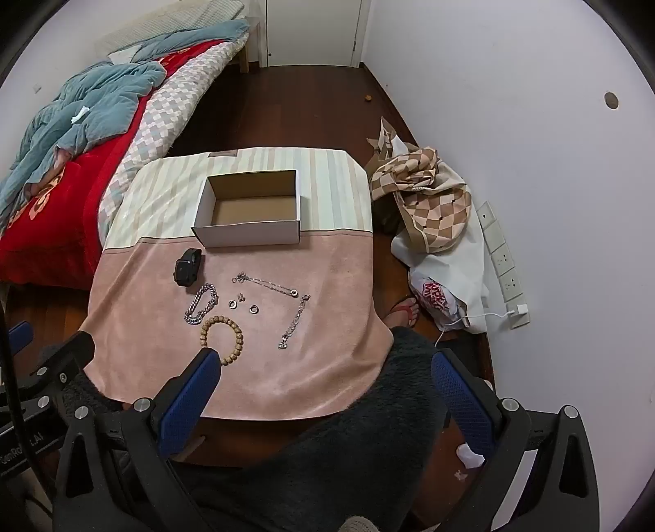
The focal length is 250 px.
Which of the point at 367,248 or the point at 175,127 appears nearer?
the point at 367,248

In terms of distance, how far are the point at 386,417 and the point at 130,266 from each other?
51.8 centimetres

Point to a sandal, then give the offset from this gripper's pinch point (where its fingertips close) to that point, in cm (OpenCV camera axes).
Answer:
[405, 306], offset (27.1, 6.0, 69.8)

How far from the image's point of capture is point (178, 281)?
0.365m

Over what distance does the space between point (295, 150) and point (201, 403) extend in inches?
23.01

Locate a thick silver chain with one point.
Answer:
[201,306]

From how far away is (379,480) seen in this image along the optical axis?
0.234 m

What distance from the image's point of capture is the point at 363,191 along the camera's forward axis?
1.669 ft

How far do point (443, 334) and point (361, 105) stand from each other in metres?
1.553

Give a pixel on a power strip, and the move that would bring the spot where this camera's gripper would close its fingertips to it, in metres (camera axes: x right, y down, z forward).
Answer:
(504, 262), offset (0.595, -0.088, 0.561)

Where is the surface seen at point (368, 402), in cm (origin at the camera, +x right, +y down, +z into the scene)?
(5.9, 17.4, 31.8)

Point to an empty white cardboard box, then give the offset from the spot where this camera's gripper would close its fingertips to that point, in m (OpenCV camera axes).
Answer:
[250, 235], offset (-0.129, -0.107, 0.282)

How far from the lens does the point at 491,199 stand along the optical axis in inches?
28.38

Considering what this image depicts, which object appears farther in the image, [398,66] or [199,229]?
[398,66]

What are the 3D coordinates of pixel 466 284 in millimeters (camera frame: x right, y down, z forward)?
(444, 21, 707)

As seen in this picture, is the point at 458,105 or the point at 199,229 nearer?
the point at 199,229

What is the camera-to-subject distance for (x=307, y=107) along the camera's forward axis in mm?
1385

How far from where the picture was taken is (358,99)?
1.495m

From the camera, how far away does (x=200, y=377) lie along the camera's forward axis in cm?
8.7

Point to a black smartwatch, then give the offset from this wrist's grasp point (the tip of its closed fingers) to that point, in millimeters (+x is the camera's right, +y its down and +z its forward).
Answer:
(187, 268), offset (-225, -51, 236)

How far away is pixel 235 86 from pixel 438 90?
1.565 metres

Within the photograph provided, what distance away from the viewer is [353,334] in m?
0.391

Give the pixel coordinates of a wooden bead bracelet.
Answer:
[222, 334]
